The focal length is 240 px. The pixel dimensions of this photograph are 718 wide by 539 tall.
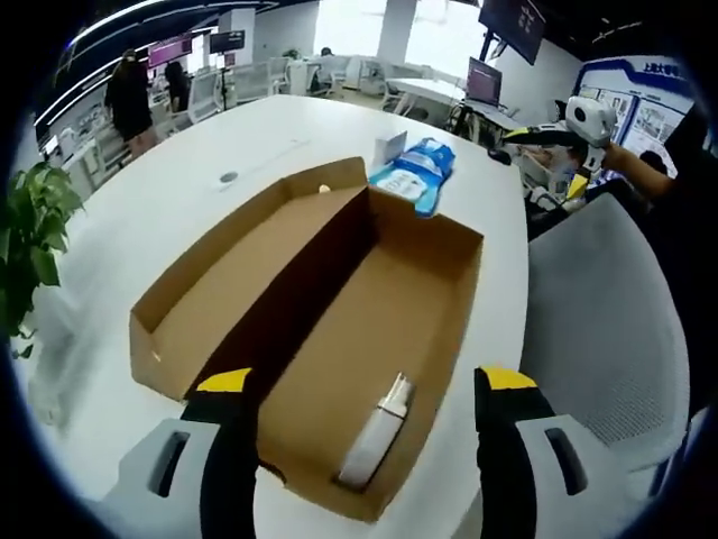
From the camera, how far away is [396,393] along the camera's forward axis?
0.641 feet

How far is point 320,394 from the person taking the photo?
205 millimetres

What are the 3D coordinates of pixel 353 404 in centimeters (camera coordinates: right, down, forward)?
(-1.3, 13.4, 20.4)

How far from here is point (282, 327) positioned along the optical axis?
212 millimetres

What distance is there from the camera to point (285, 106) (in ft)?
2.48

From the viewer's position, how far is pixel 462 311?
0.20m

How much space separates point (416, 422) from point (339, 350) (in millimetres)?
112

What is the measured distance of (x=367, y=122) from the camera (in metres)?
0.67

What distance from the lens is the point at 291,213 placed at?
296mm

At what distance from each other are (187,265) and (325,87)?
15.862 feet

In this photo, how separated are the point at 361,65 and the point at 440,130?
442.8 centimetres

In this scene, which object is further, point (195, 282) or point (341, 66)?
point (341, 66)

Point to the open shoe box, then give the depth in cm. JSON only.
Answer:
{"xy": [325, 326], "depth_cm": 25.1}

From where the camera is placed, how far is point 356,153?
0.52m

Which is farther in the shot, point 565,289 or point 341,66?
point 341,66

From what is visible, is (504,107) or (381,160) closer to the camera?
(381,160)

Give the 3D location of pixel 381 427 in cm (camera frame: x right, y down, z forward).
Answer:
(1.2, 13.7, 17.0)

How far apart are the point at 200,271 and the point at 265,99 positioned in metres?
1.04
